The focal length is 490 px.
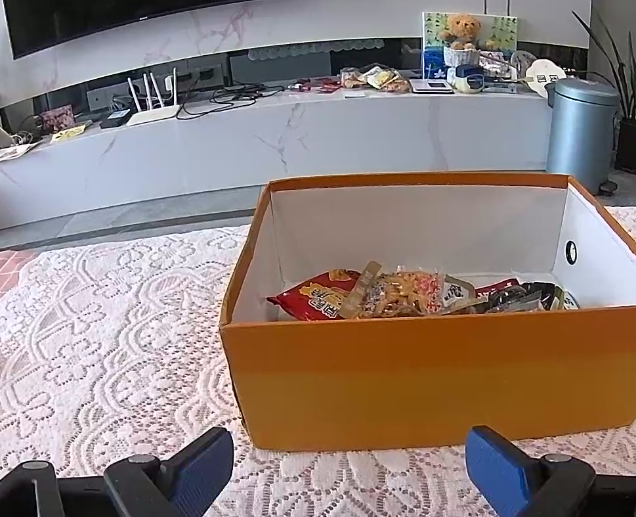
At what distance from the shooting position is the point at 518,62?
1.727 meters

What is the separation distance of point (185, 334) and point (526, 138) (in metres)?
1.640

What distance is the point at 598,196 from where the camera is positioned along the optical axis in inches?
61.87

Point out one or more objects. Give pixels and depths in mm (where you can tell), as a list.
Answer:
- TV stand (249, 136): 1714 mm
- lace cloth (98, 353)
- bin (583, 130): 1484 mm
- orange cardboard box (439, 380): 280 mm

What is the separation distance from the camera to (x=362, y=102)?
1.661 meters

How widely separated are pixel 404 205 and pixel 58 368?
14.53 inches

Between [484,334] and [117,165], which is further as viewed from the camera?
[117,165]

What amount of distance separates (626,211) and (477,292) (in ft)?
1.164

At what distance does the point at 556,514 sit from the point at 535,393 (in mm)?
241

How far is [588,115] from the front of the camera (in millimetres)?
1451

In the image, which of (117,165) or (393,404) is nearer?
(393,404)

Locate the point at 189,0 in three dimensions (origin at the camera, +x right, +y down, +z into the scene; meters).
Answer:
(-0.480, -0.960, 1.589)

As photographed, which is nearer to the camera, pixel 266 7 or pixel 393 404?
pixel 393 404

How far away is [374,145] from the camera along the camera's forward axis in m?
1.741

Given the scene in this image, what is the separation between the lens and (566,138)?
155.1 cm

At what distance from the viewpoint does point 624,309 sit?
0.247 meters

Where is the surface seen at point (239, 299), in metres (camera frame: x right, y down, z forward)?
(-0.051, 0.027, 0.318)

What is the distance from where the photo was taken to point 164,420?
0.359 m
